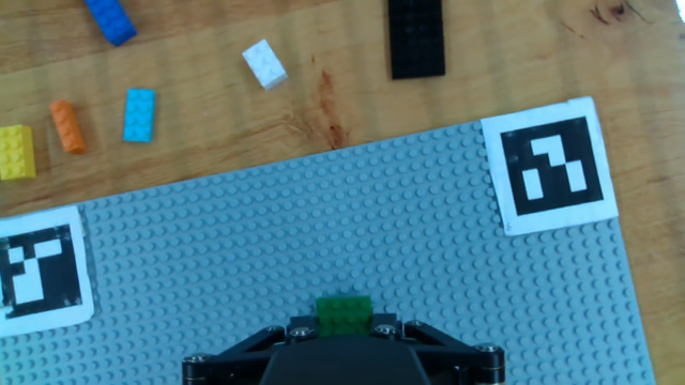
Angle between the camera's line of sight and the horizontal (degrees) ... 85
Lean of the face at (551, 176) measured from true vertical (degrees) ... 90
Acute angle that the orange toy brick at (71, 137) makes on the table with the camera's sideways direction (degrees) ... 69
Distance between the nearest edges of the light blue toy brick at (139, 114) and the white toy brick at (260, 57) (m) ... 0.06
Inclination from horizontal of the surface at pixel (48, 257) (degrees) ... 1
